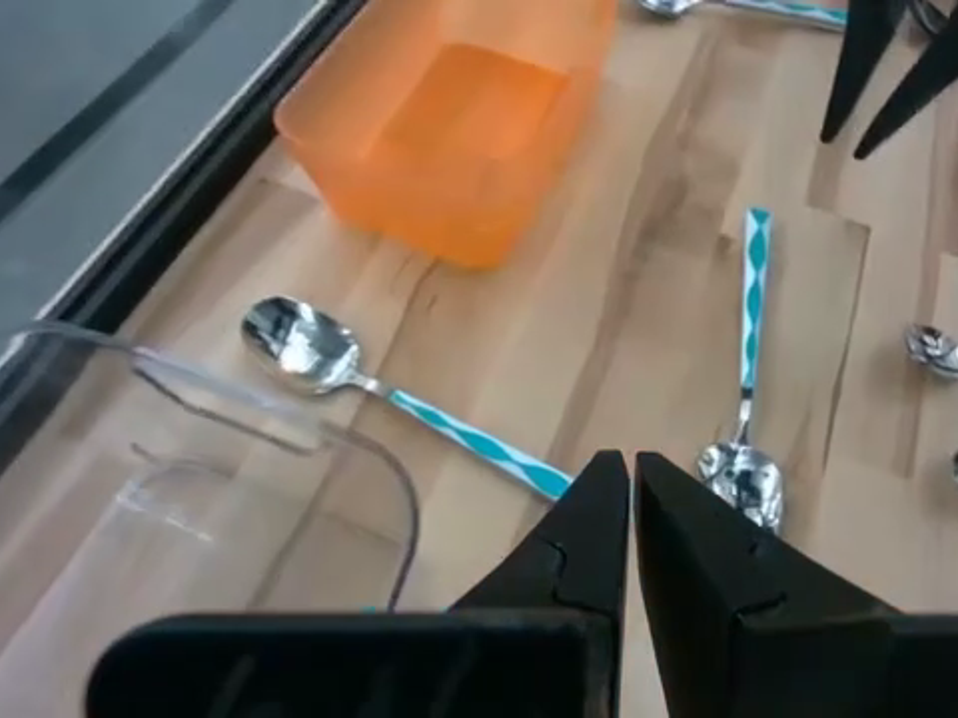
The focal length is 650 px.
(1) To centre the light-blue patterned handle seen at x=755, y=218 in view, should the wrist camera pan left or right?
[A] left [B] right
Solution: B
(2) Sliding the camera sideways to get the light-blue patterned handle out of the shot quickest, which way should it move, right or left?
[A] right [B] left
Solution: B
